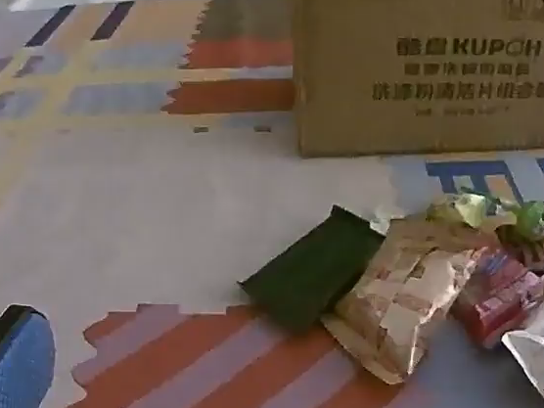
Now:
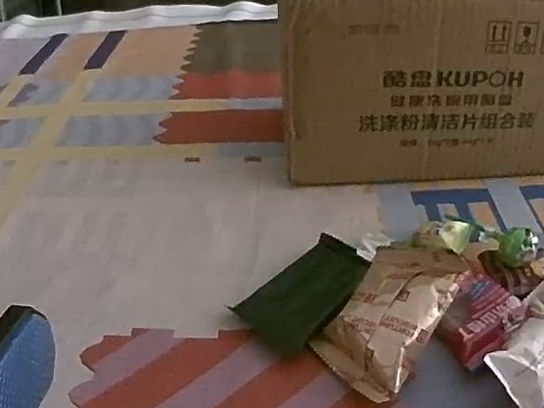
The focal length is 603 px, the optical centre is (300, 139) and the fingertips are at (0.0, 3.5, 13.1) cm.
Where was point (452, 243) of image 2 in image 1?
[468, 216]
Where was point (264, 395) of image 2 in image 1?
[272, 374]
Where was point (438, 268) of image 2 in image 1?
[454, 243]
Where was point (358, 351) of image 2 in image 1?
[370, 329]
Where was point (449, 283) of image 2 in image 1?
[466, 259]
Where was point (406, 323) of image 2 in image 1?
[420, 301]
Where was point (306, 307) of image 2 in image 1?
[317, 282]
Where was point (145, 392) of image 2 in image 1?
[149, 370]
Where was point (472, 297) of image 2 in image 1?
[488, 273]
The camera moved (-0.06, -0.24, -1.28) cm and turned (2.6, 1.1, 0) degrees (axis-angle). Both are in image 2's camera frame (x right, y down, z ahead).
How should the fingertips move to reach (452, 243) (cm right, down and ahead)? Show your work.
In image 1: (468, 216)
Lens distortion: small
Without the rotation = (468, 216) rotated by (-2.6, -1.1, 0) degrees = (457, 244)
Disparity in x = 457 − 452 = 5 px, too small to triangulate
Depth ≈ 36.0 cm
Right of the camera ≈ 9.4 cm
Down from the camera ≈ 6.4 cm
From the fingertips = (right, down, depth) − fingertips = (9.4, 6.4, 36.0) − (0.0, 3.5, 13.1) = (9.4, 2.9, 22.9) cm
Between the fingers? no
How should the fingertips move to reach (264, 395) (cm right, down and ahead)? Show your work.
In image 1: (272, 374)
Lens distortion: too large to triangulate
Depth ≈ 28.4 cm
Right of the camera ≈ -1.8 cm
Down from the camera ≈ 12.9 cm
From the fingertips = (right, down, depth) − fingertips = (-1.8, 12.9, 28.4) − (0.0, 3.5, 13.1) = (-1.8, 9.4, 15.3) cm
Between the fingers? no
